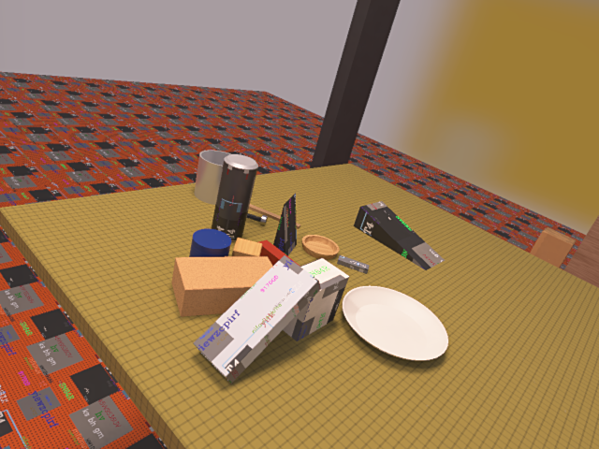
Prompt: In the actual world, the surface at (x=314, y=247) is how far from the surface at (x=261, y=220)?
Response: 10.7 centimetres

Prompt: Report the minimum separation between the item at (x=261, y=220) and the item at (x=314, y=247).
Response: 7.5 centimetres

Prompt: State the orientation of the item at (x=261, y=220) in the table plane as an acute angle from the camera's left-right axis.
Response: 10°

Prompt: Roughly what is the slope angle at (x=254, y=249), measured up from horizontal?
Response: 1°

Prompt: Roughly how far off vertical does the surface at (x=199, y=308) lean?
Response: 0°

